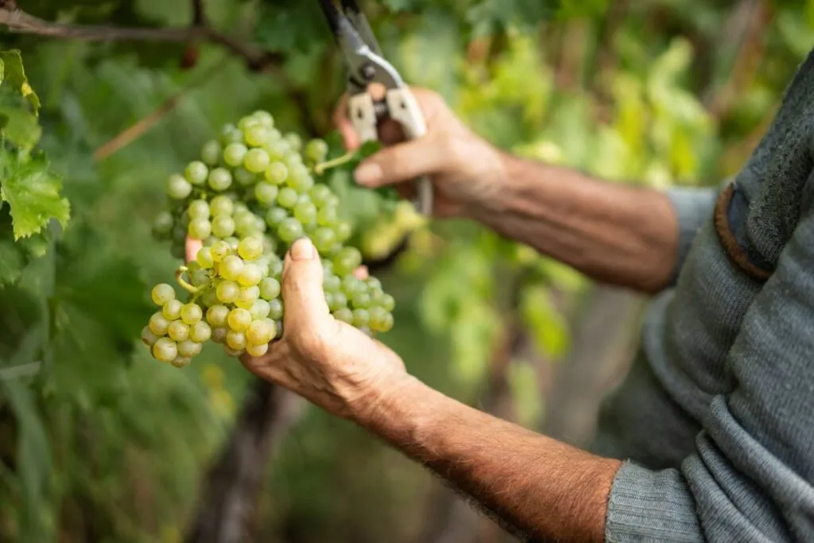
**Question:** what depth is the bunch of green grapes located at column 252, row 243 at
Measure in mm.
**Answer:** That's 811 millimeters.

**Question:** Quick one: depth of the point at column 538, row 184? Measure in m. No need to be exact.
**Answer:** I'd say 1.10 meters.

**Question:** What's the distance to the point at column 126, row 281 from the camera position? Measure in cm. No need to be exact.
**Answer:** Close to 95 centimeters.

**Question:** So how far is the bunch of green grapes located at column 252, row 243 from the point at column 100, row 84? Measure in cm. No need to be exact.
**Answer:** I'd say 45 centimeters.

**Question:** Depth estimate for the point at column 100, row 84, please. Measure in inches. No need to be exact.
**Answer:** It's roughly 47 inches from the lens.

